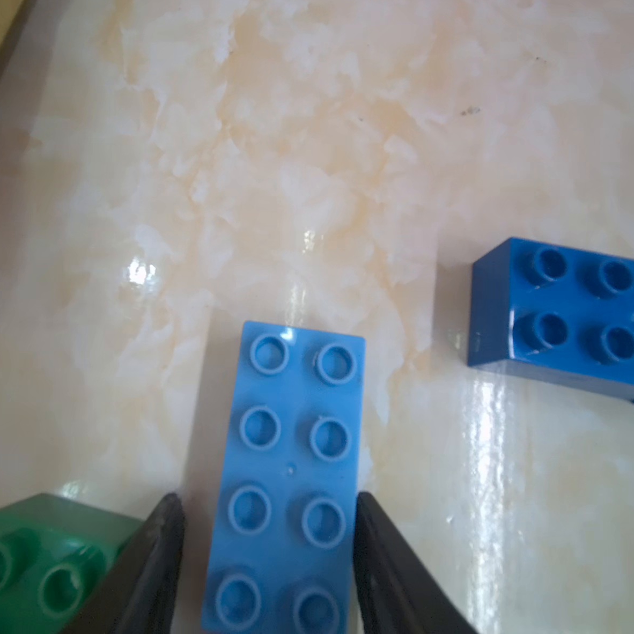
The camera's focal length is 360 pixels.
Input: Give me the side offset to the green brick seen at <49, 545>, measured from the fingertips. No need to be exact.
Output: 0.05 metres to the left.
